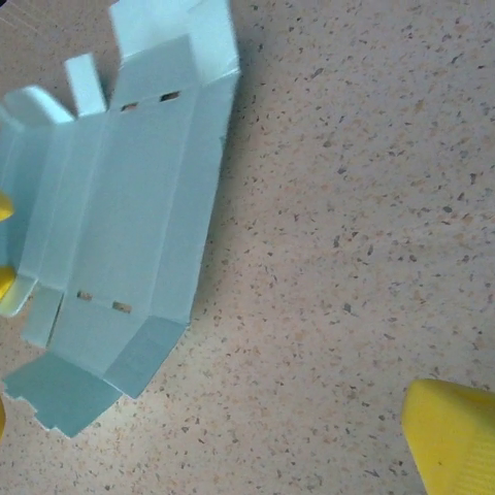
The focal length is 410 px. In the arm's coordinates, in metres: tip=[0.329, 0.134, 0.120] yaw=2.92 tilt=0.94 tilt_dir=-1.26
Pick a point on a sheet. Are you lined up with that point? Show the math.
Sheet: pixel (127, 197)
Where the gripper would land if lowered straight down: (344, 390)
Offset right in the picture: about -0.134 m
Offset up in the picture: about 0.129 m
Picture right, in the arm's axes = (cos(yaw), sin(yaw)) = (cos(2.92), sin(2.92)) = (-0.976, 0.220)
Picture up, in the arm's axes = (-sin(yaw), cos(yaw)) = (-0.220, -0.976)
Move = offset right * picture right + offset up * picture up = -0.134 * (-0.976, 0.220) + 0.129 * (-0.220, -0.976) = (0.102, -0.155) m
New position = tip + move = (0.329, 0.134) + (0.102, -0.155) = (0.431, -0.021) m
Distance to move = sqrt(0.102^2 + (-0.155)^2) = 0.186 m
Lined up (within 0.02 m)? 0.186 >= 0.02, so no
